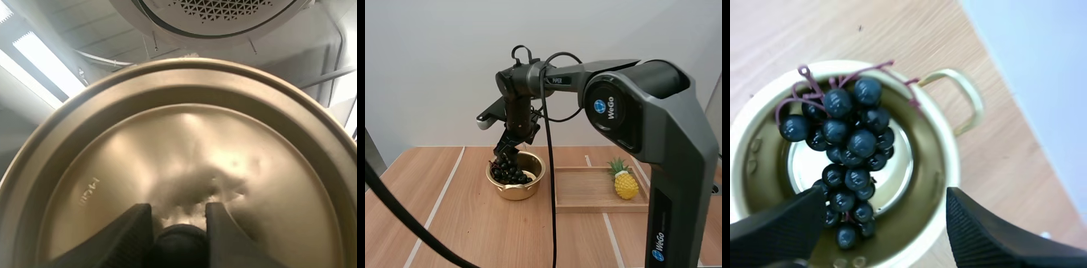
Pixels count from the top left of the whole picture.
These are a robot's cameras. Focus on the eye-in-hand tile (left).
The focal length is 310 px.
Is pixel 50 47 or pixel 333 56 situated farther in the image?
pixel 333 56

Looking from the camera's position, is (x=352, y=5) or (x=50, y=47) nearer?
(x=50, y=47)

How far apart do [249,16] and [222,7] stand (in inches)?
5.82

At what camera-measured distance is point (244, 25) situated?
139.8cm

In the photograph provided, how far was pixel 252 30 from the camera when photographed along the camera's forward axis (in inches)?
56.76

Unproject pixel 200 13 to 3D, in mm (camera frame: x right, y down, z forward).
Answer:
(93, -503, 1301)

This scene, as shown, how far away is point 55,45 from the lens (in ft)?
5.383

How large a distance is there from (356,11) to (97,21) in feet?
5.742

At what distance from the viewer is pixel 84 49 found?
99.14 inches

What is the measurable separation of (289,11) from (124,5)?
71.8cm

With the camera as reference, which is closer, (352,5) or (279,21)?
(279,21)

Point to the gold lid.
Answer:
[190, 153]

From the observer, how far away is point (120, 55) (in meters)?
2.618

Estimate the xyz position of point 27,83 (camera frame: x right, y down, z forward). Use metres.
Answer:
(-0.723, -0.244, 1.587)

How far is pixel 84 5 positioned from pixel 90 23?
150 mm

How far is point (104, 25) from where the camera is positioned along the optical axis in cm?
236.8

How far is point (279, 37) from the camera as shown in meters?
1.831

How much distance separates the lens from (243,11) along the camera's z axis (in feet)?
4.342
